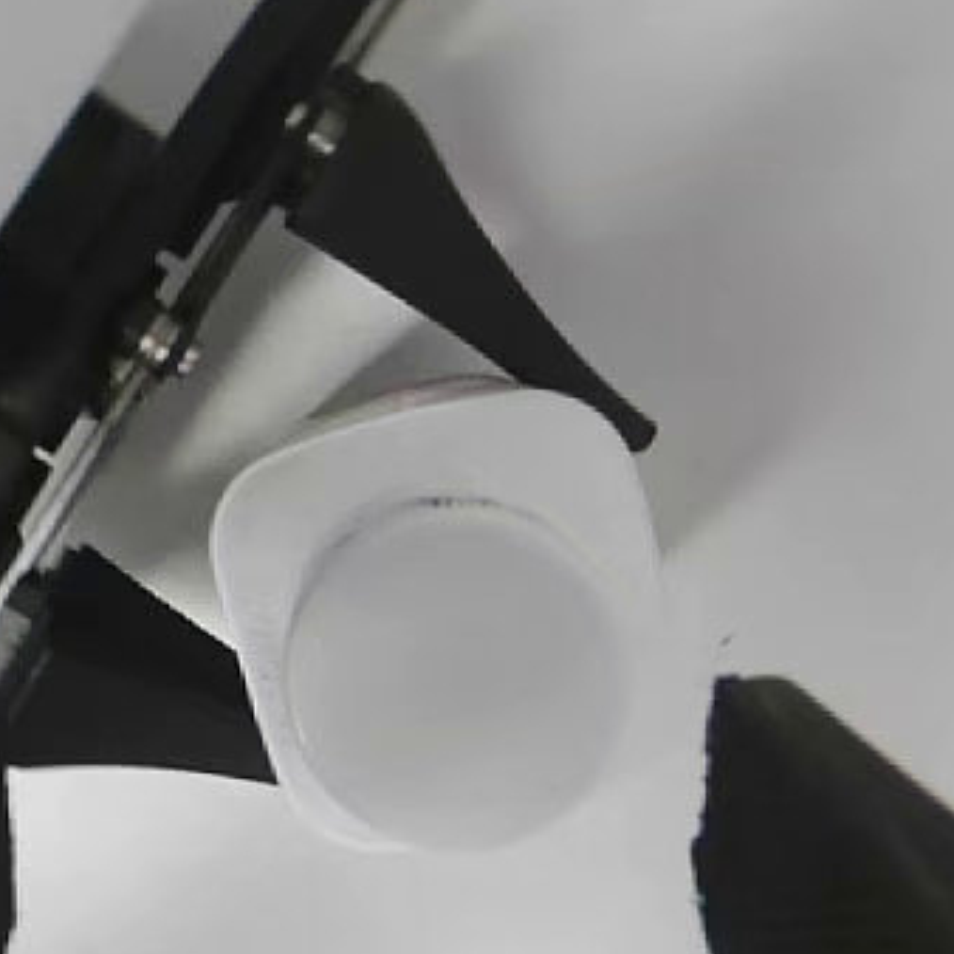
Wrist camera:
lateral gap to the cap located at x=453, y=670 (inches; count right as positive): 0.4
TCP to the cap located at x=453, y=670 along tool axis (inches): 1.2
